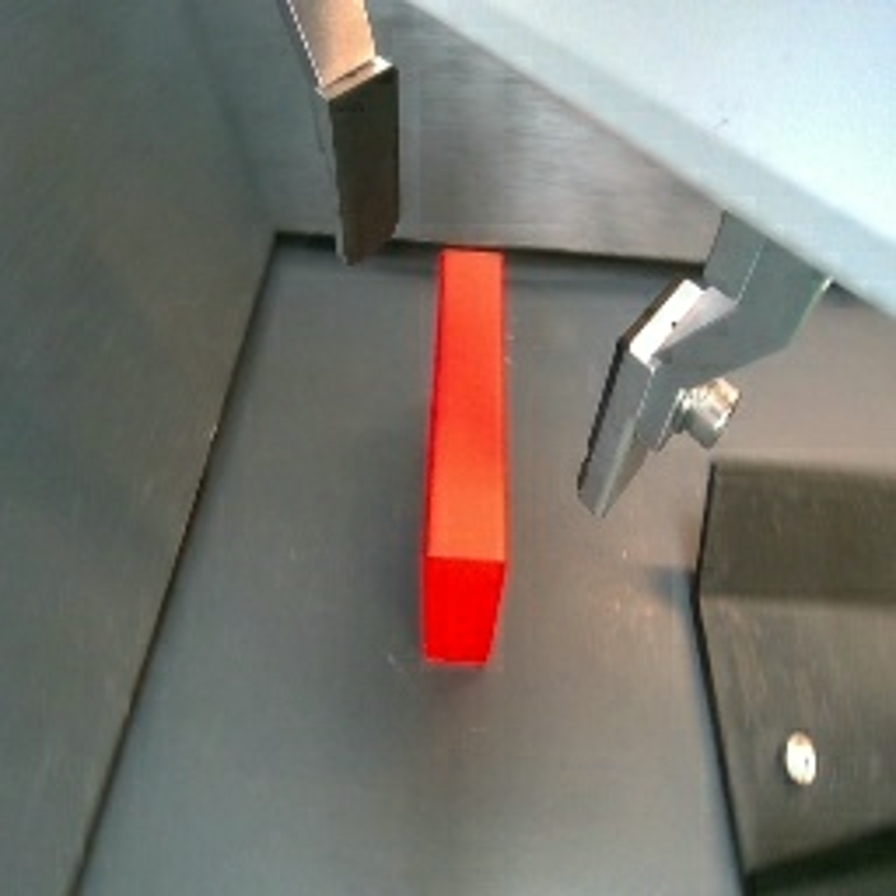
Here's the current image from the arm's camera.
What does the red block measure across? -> 2.4 cm
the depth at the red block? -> 15.6 cm
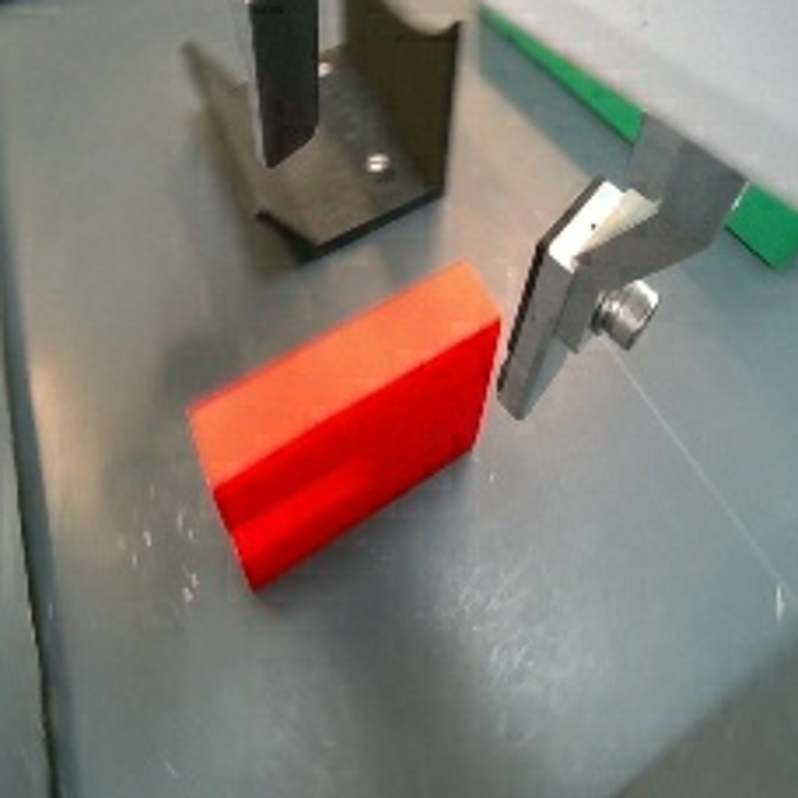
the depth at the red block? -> 16.5 cm
